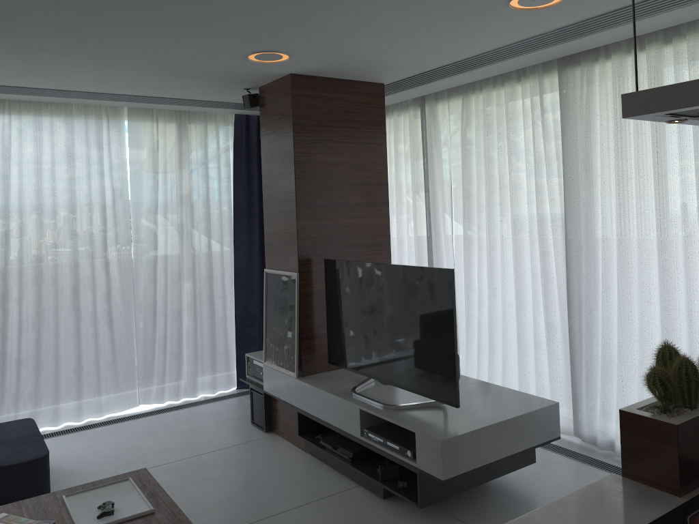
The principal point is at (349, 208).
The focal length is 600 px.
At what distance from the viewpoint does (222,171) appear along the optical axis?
5.59m

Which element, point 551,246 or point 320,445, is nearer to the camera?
point 320,445

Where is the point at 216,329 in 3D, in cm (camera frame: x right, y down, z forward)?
(-121, 111, 548)

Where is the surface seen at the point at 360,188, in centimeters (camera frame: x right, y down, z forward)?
(8, -14, 436)

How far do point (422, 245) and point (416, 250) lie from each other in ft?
0.23

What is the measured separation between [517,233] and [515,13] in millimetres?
1841

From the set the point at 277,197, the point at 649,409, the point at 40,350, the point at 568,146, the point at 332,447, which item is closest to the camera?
the point at 649,409

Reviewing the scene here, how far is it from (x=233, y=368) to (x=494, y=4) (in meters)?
4.09

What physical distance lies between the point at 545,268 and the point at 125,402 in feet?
11.6

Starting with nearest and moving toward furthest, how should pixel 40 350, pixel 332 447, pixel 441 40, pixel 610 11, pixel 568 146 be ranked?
1. pixel 610 11
2. pixel 441 40
3. pixel 332 447
4. pixel 568 146
5. pixel 40 350

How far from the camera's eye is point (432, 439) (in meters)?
2.89

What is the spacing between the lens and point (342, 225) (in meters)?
4.26

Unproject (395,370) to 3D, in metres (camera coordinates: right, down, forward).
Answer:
(0.26, 0.93, 3.45)

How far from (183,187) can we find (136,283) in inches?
36.2

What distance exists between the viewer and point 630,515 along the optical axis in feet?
5.26

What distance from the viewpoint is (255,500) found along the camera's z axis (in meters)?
3.39

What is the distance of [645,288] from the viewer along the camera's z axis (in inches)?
141

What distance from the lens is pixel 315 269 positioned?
4128 mm

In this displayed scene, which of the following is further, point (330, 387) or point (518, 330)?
point (518, 330)

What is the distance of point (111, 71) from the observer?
12.5 feet

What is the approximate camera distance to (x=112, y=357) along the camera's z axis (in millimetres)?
4948

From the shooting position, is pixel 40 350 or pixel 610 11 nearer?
pixel 610 11

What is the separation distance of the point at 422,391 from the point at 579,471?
3.88 feet
